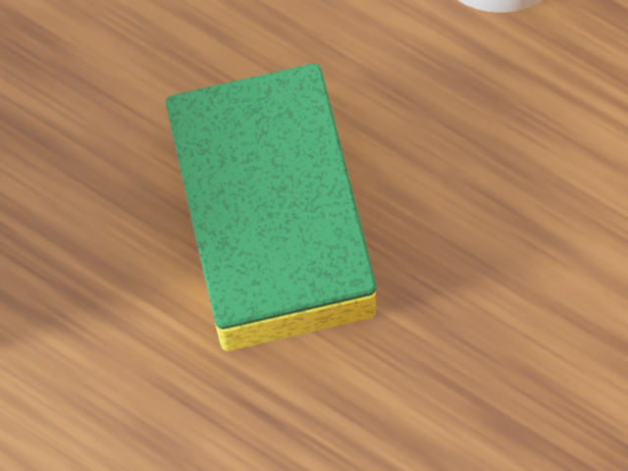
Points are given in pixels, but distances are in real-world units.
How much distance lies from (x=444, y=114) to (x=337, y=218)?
0.08 metres

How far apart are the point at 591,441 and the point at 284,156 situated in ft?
0.51

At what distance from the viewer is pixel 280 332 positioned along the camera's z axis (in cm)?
75.3

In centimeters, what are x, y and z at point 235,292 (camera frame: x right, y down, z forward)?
(-2.8, 2.1, 73.2)

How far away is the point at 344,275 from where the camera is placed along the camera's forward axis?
2.404 feet

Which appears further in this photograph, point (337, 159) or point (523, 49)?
point (523, 49)

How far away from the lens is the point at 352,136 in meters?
0.79

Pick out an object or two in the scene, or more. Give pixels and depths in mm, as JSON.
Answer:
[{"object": "sponge", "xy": [272, 207], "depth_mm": 741}]

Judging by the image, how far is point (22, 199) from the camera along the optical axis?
0.78 m

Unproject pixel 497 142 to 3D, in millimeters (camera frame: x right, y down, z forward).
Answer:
(71, -36, 787)

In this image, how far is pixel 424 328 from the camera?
76.5cm

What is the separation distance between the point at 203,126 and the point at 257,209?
3.8 centimetres

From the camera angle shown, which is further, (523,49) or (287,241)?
(523,49)

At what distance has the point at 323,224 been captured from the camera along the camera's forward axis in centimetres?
73.9

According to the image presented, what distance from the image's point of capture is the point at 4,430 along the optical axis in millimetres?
757

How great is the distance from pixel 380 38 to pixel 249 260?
0.12 m

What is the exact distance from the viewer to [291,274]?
2.406 feet
